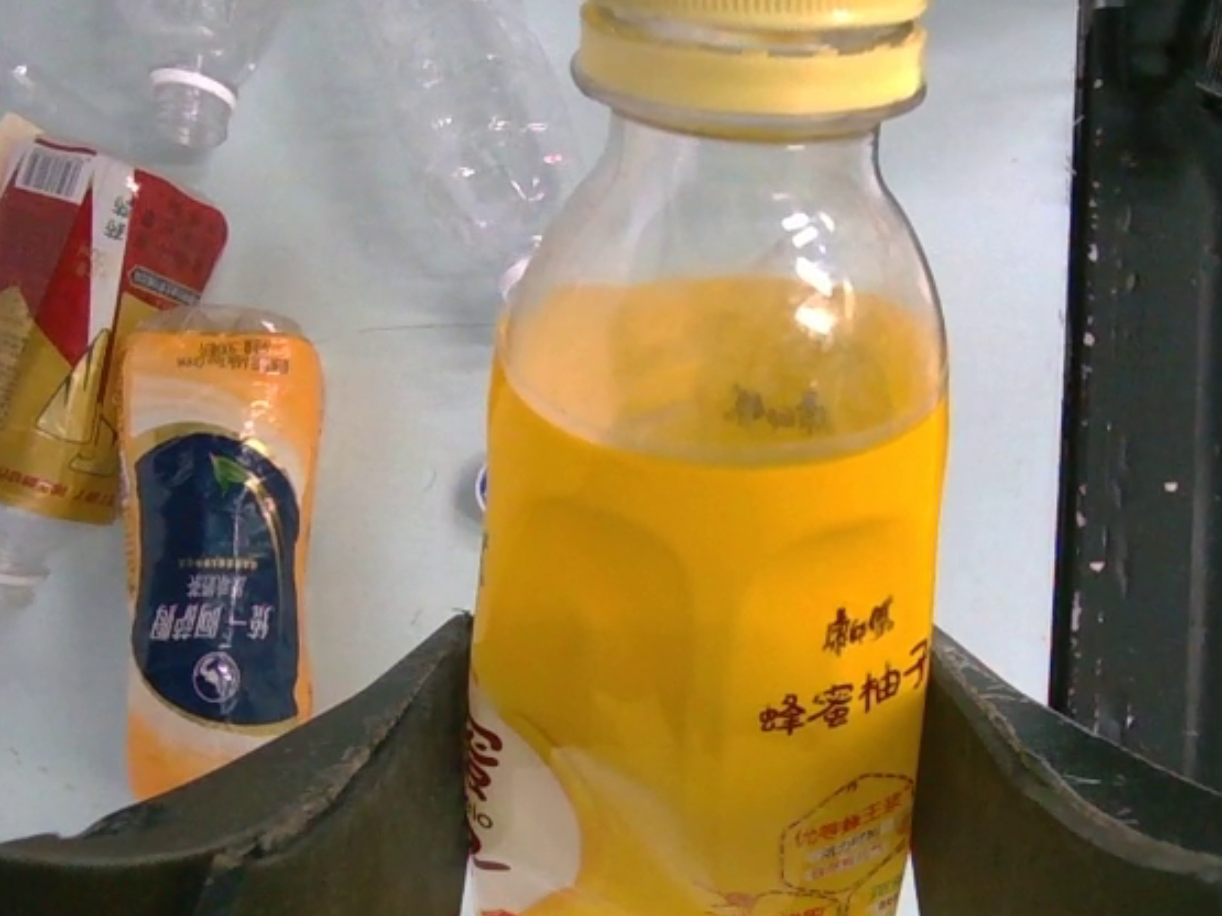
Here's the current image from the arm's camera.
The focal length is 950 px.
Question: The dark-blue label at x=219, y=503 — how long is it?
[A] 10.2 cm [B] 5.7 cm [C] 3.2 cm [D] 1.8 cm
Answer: A

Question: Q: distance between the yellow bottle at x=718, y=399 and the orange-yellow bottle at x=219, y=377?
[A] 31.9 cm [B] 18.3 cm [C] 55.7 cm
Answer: A

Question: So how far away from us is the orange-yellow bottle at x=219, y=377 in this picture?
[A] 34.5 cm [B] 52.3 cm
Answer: A

